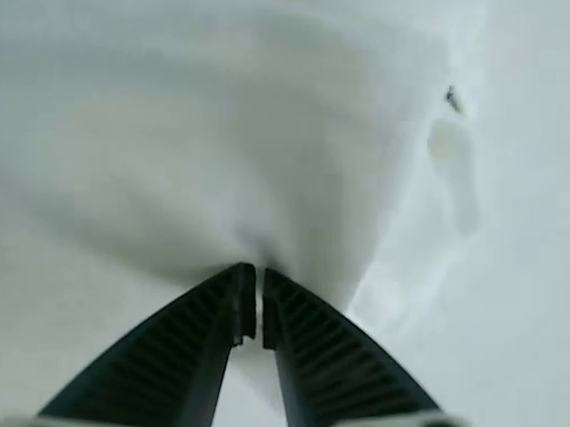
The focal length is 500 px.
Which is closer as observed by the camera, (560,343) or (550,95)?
(550,95)

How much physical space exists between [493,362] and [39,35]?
15.8 cm

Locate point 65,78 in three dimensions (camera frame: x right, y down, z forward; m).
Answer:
(-0.055, -0.034, 0.126)

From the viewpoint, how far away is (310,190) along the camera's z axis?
137 millimetres

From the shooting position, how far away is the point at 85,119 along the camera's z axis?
0.427ft

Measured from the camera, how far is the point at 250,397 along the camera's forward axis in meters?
0.162

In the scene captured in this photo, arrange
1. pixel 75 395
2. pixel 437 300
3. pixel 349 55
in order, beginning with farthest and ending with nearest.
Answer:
1. pixel 437 300
2. pixel 349 55
3. pixel 75 395

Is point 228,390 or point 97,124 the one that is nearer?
point 97,124

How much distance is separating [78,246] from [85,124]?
0.035 metres

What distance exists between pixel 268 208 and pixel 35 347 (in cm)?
8.4

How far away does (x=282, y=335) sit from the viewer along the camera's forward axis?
0.347ft

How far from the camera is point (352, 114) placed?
13.0 centimetres

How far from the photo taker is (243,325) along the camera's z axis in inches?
4.94

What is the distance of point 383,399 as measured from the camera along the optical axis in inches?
3.39

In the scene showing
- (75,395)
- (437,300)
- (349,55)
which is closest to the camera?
(75,395)

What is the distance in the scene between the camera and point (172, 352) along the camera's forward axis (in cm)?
9.8

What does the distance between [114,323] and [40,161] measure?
0.171 feet

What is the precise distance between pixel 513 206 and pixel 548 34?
1.77 inches

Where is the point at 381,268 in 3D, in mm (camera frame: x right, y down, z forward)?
(28, 16, 145)

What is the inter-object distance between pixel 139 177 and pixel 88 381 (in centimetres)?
6.1

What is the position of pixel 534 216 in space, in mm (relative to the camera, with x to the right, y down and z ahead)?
(69, 1, 141)

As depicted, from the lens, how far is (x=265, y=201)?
0.452 feet

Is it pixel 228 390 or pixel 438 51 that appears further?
pixel 228 390
